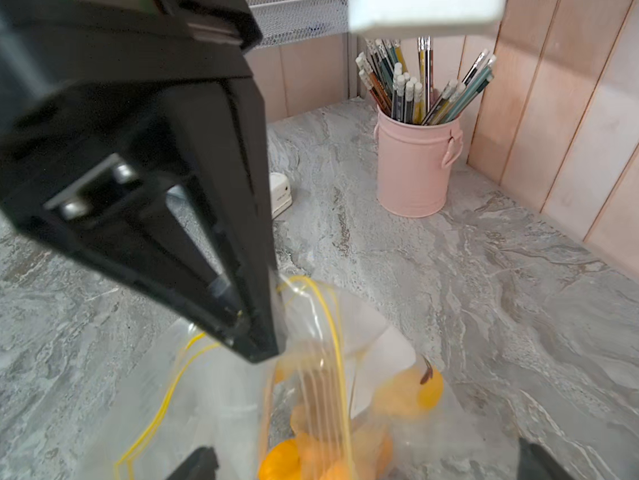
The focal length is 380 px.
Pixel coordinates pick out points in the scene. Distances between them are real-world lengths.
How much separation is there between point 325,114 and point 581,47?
1.343 feet

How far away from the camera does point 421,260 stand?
16.21 inches

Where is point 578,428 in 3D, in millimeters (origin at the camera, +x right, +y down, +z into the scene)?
(202, 137, 266)

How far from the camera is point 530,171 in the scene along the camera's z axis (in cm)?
47.6

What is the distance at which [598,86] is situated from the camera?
1.218ft

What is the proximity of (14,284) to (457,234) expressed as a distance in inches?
19.18

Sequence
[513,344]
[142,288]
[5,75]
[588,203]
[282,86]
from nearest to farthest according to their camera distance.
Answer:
[5,75] → [142,288] → [513,344] → [588,203] → [282,86]

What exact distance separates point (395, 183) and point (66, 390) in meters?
0.37

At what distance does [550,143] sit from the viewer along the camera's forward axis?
0.44 metres

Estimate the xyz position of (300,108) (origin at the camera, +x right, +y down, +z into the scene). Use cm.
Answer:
(-2.9, -22.0, 70.5)

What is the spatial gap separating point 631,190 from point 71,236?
1.568 ft

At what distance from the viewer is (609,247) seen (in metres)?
0.40

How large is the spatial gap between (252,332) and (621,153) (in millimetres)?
439

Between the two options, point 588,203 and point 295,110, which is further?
point 295,110

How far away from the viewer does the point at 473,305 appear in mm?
360

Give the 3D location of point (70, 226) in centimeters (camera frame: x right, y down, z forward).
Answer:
(-6.2, -0.3, 10.7)

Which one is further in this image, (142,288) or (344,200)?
(344,200)

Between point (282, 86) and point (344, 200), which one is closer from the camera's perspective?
point (344, 200)

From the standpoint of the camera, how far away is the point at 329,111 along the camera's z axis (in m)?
0.69

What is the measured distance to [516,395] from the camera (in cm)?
29.2

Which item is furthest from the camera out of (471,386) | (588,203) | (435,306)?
(588,203)

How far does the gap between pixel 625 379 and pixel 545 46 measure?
344 millimetres

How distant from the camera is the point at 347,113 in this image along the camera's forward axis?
0.68 m
